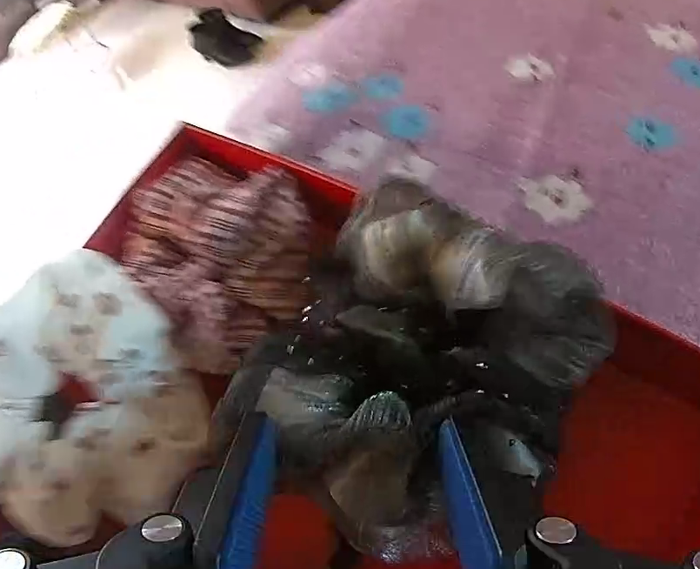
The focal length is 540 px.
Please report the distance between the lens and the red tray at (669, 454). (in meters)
0.136 m
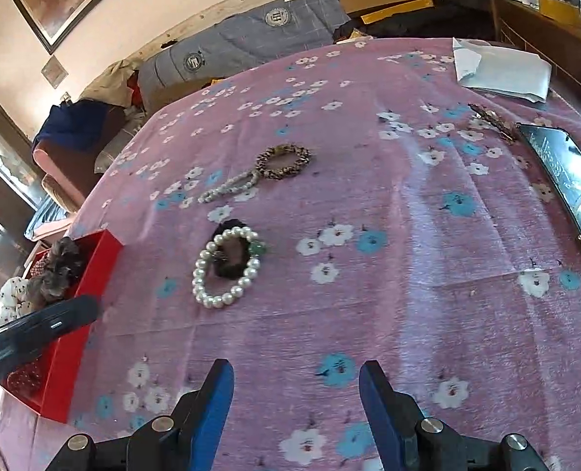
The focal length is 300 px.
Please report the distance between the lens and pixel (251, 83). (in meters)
0.564 m
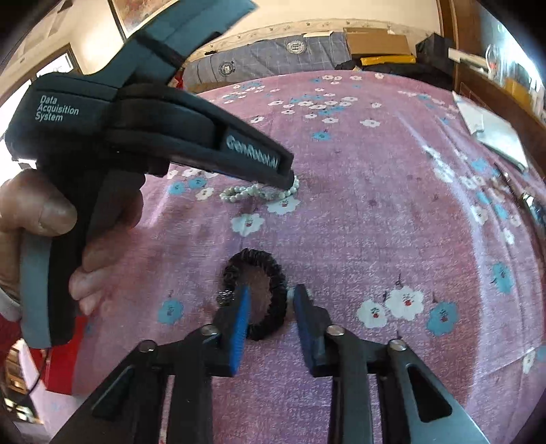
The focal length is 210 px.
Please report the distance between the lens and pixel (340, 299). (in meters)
0.119 m
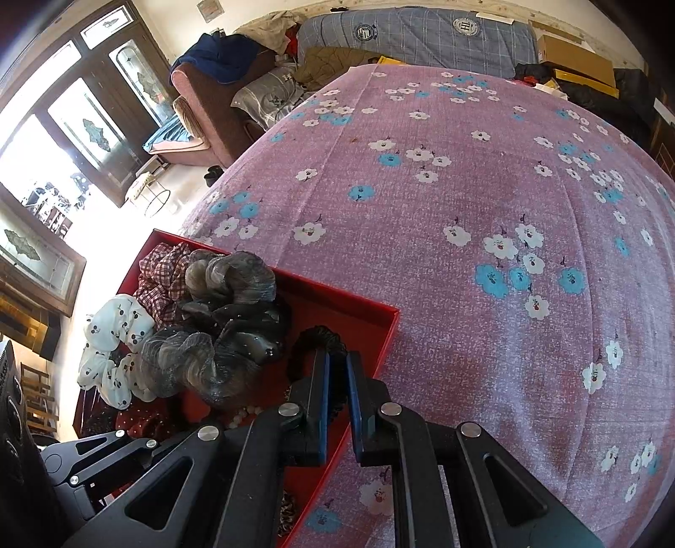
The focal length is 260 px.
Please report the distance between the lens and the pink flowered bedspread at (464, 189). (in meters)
0.190 m
